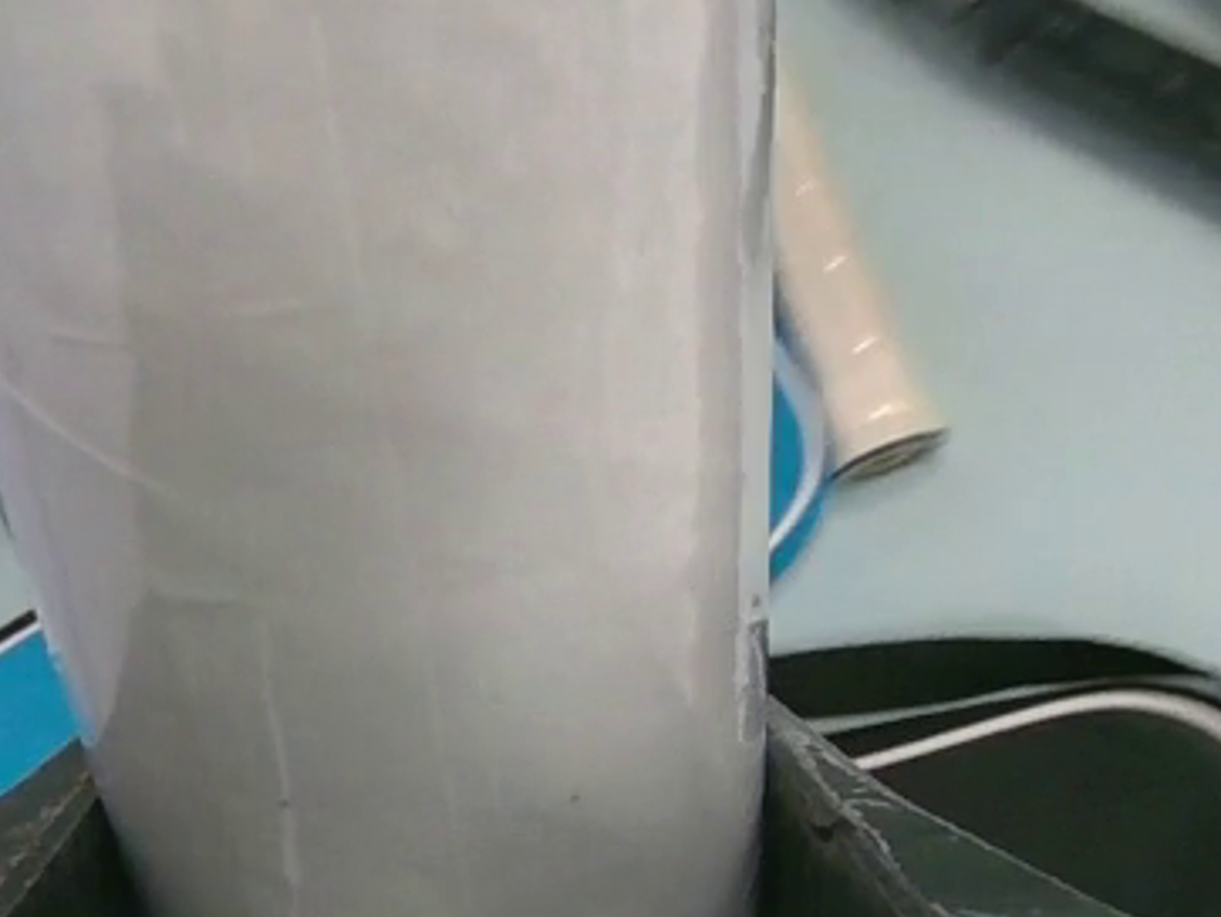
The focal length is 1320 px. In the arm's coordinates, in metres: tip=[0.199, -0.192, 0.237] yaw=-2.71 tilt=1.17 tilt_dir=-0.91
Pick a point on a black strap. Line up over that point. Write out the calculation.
Black strap: pixel (865, 679)
Where the gripper would land: (467, 719)
Error right in the picture ≈ -0.002 m
Error up in the picture ≈ 0.033 m
Picture right, in the arm's axes = (cos(yaw), sin(yaw)) = (cos(-2.71), sin(-2.71)) = (-0.908, -0.418)
Picture up, in the arm's axes = (-sin(yaw), cos(yaw)) = (0.418, -0.908)
Move = error right × picture right + error up × picture up = -0.002 × (-0.908, -0.418) + 0.033 × (0.418, -0.908) = (0.016, -0.029) m
Goal = tip + move = (0.199, -0.192) + (0.016, -0.029) = (0.215, -0.221) m
Length of the move = √(0.016² + (-0.029)²) = 0.033 m
Already lined up (within 0.02 m)? 0.033 ≥ 0.02, so no
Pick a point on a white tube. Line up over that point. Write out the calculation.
White tube: pixel (311, 82)
Where the gripper would land: (467, 719)
Error right in the picture ≈ 0.034 m (measured in the arm's xy plane; from this camera angle, the point appears left of the landing spot)
Error up in the picture ≈ 0.025 m
Picture right, in the arm's axes = (cos(yaw), sin(yaw)) = (cos(-2.71), sin(-2.71)) = (-0.908, -0.418)
Picture up, in the arm's axes = (-sin(yaw), cos(yaw)) = (0.418, -0.908)
Move = error right × picture right + error up × picture up = 0.034 × (-0.908, -0.418) + 0.025 × (0.418, -0.908) = (-0.020, -0.037) m
Goal = tip + move = (0.199, -0.192) + (-0.020, -0.037) = (0.179, -0.229) m
Length of the move = √((-0.020)² + (-0.037)²) = 0.042 m
Already lined up (within 0.02 m)? 0.042 ≥ 0.02, so no
